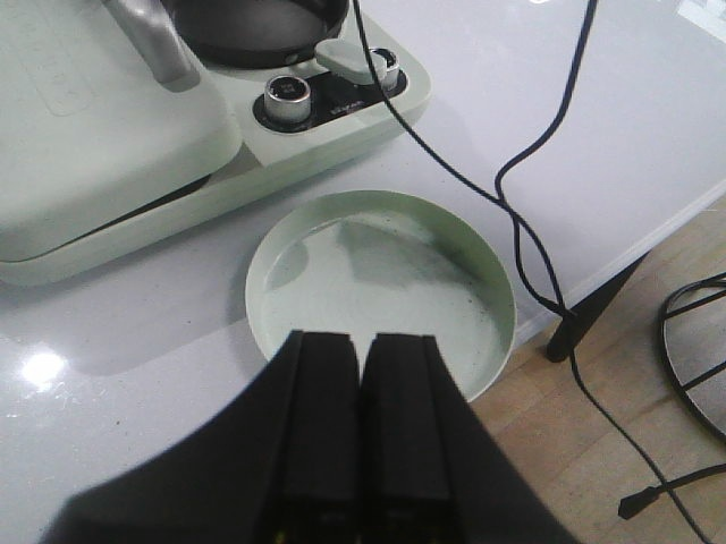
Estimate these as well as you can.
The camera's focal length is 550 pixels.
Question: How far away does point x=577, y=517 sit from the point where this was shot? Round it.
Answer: From where the picture was taken, point x=577, y=517 is about 109 centimetres away.

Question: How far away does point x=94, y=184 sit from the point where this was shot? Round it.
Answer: From where the picture was taken, point x=94, y=184 is about 31 centimetres away.

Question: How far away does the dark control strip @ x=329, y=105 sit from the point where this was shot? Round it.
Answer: From where the picture was taken, the dark control strip @ x=329, y=105 is about 43 centimetres away.

